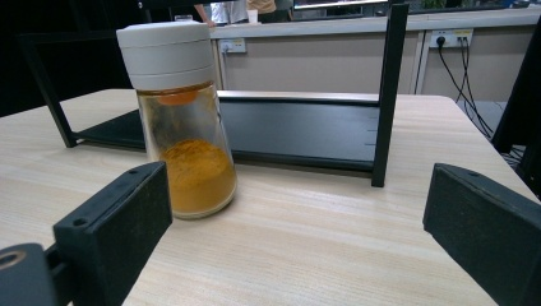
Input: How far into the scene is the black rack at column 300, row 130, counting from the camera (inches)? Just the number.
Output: 17.2
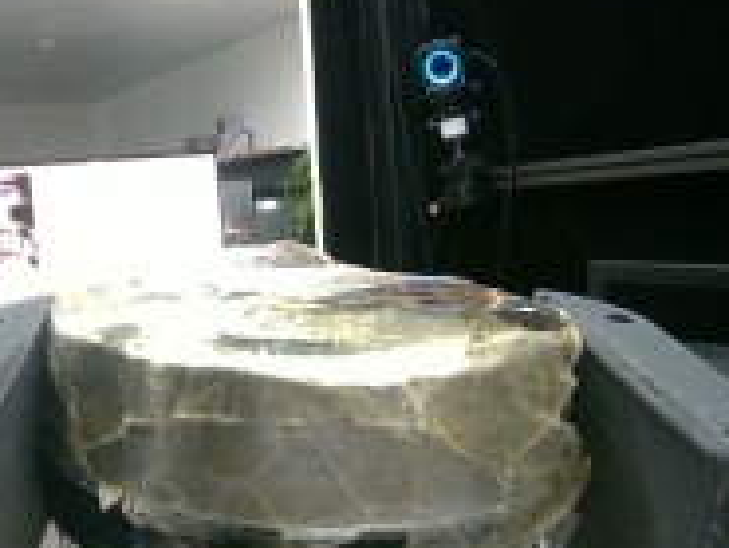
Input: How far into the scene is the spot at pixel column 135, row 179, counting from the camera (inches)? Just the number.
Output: 79.1
